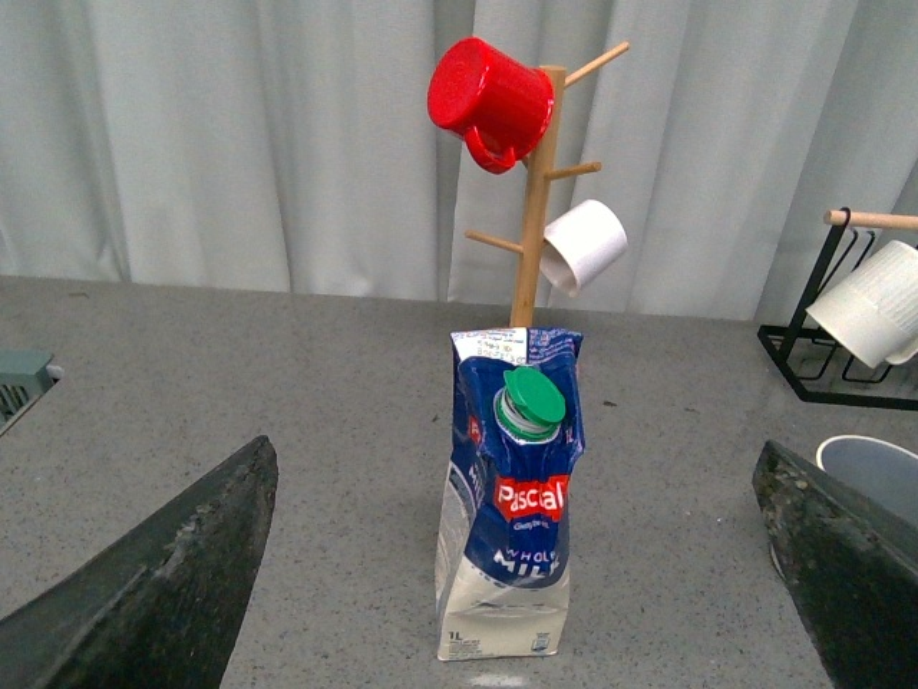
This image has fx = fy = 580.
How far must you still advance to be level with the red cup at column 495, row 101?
Approx. 14.2 in

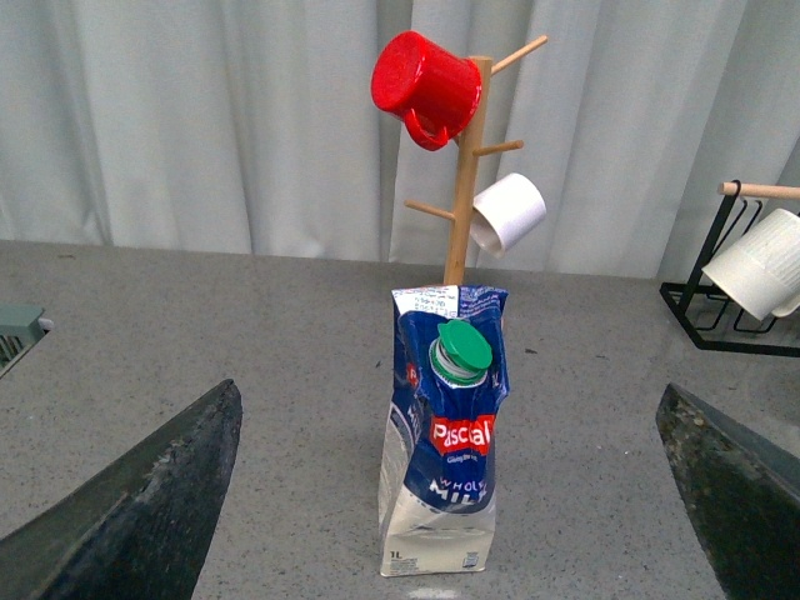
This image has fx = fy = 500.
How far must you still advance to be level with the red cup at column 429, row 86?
Approx. 14.1 in

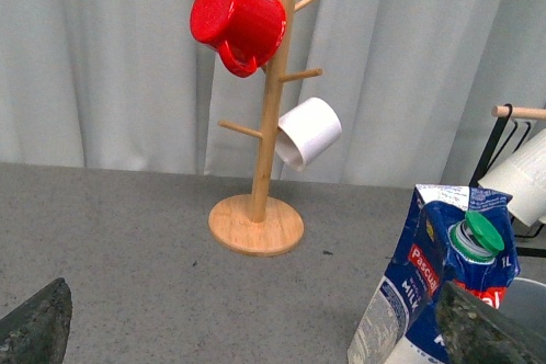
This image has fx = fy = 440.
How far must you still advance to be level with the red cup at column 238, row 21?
Approx. 14.1 in

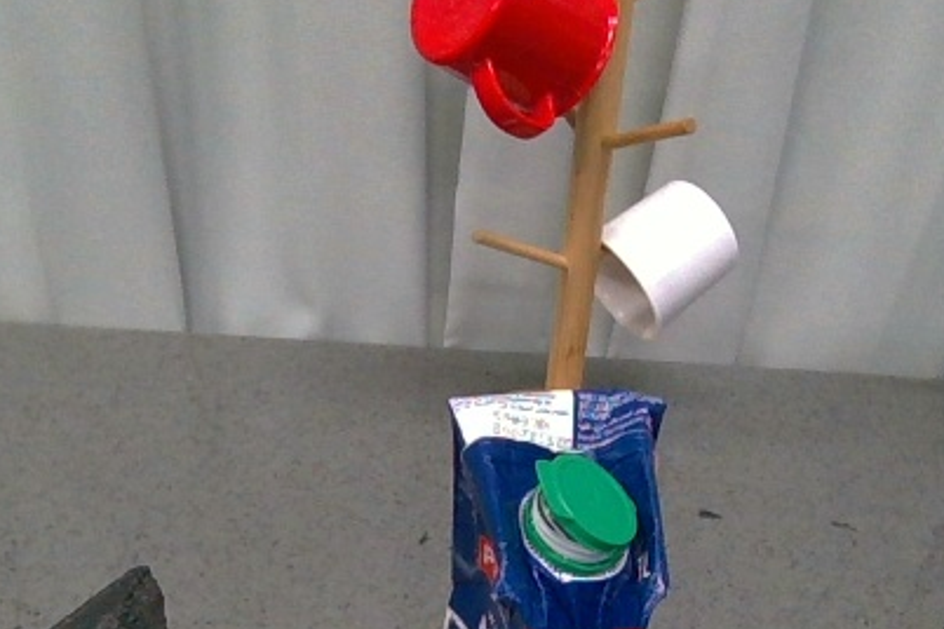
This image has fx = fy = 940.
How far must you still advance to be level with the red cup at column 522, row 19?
Approx. 14.1 in

